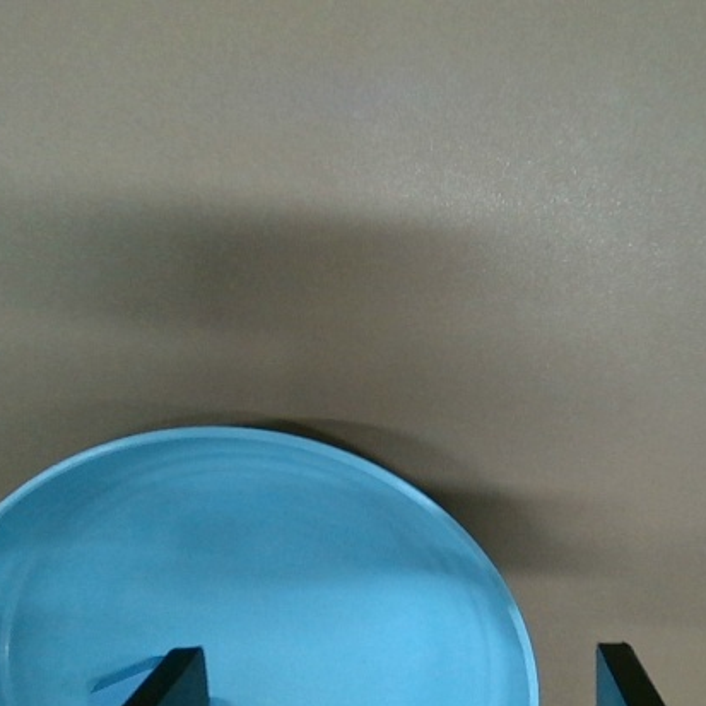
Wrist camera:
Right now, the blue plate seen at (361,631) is 0.070 metres from the gripper tips.
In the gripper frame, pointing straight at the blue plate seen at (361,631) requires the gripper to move down.
